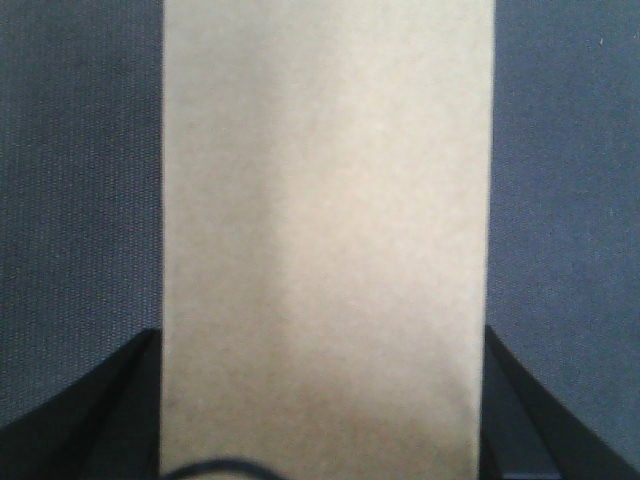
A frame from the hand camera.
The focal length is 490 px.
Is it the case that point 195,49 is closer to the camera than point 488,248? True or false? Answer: true
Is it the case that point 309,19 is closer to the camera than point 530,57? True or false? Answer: true
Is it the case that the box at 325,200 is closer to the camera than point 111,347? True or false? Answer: true
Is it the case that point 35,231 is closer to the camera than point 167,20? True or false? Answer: false
